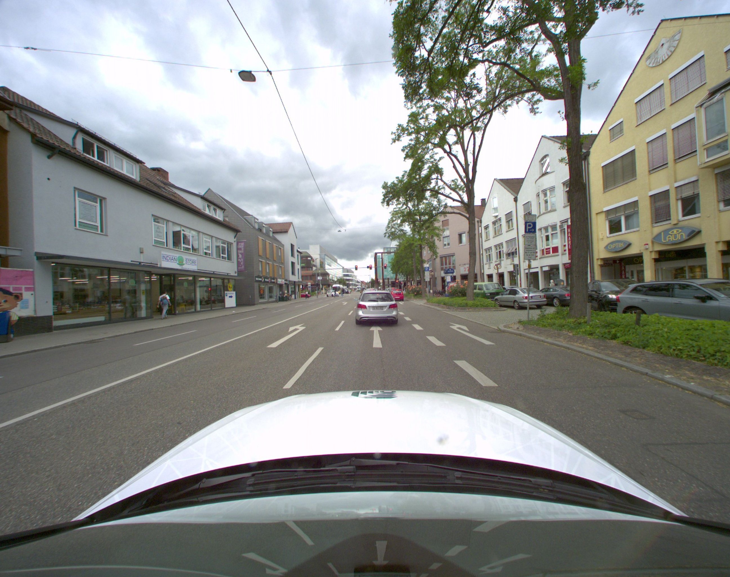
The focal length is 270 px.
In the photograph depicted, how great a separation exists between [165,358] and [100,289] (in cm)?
2729

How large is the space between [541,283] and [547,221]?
20.2 ft

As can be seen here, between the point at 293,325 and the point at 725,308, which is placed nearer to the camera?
the point at 725,308

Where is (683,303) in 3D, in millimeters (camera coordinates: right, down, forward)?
(9469, 492, 8253)

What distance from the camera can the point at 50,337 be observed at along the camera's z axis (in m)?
10.7

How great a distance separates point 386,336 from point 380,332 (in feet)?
3.12

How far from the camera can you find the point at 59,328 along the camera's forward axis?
1209 cm

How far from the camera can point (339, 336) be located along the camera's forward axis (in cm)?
897

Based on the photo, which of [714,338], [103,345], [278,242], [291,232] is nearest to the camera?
[714,338]

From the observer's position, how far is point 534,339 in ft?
25.2

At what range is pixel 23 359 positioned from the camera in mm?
7307

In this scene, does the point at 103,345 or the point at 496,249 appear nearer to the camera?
the point at 103,345

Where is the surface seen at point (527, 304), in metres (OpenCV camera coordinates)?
(9.91, 1.09, 17.26)

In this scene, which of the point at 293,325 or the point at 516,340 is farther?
the point at 293,325

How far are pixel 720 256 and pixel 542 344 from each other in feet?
50.9

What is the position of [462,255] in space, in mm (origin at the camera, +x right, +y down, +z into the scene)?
(16424, -5467, 48324)

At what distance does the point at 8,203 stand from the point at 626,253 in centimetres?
3371

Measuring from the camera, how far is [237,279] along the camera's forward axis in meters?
32.0

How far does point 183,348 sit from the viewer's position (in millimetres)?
7513

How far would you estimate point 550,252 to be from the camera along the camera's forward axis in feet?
86.3

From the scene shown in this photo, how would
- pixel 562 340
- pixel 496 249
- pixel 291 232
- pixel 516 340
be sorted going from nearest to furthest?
pixel 562 340, pixel 516 340, pixel 496 249, pixel 291 232

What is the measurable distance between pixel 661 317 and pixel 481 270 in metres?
40.2

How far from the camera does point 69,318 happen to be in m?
13.2
